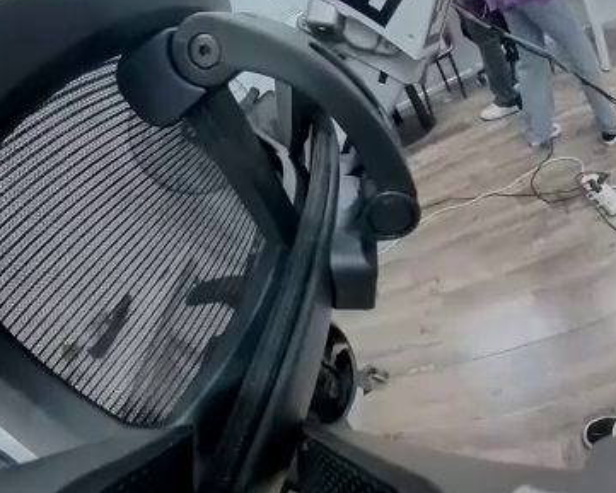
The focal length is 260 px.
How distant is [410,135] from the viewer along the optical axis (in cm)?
193.6

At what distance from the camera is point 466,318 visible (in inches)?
33.73

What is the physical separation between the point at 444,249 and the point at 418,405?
0.659 meters

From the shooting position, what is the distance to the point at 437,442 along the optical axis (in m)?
0.617

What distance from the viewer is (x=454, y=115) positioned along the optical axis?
5.934 feet

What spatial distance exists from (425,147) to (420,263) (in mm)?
994

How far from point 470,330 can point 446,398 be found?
24.9 cm

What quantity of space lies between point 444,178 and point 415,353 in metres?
1.014

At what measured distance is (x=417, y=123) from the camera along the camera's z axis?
6.604 feet

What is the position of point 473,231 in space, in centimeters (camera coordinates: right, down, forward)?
(72.4, -8.8, 109.4)

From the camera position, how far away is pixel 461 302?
90.8 centimetres

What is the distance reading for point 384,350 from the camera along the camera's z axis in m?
0.938

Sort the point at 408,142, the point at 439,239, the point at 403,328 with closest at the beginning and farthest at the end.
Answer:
the point at 403,328
the point at 439,239
the point at 408,142

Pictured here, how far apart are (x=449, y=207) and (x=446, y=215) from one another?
63mm

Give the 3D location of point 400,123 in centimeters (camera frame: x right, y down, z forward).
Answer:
(78.8, -104.1, 216.1)

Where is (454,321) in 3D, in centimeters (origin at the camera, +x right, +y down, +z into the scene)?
(53.7, 24.7, 87.2)

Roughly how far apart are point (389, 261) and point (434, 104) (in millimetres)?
1681

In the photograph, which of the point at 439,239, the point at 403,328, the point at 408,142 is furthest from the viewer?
the point at 408,142

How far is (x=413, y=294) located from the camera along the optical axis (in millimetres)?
1048

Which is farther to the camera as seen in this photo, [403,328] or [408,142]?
[408,142]

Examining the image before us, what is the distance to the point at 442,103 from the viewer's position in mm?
2027

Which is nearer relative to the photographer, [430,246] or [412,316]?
[412,316]

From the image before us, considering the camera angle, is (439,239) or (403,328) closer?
(403,328)
